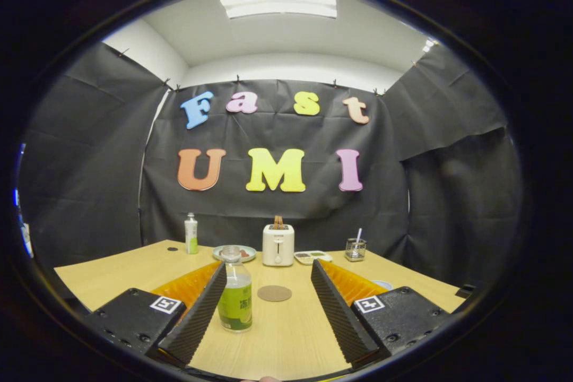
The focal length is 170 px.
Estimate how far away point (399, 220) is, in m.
0.866
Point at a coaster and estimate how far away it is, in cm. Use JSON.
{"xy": [272, 292], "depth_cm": 38.4}
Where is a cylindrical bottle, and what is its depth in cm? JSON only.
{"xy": [234, 305], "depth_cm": 19.3}
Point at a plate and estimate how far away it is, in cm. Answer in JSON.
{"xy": [248, 250], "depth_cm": 76.5}
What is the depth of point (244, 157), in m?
0.989
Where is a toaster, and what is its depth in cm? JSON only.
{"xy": [277, 237], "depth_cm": 60.7}
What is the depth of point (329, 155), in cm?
100.1
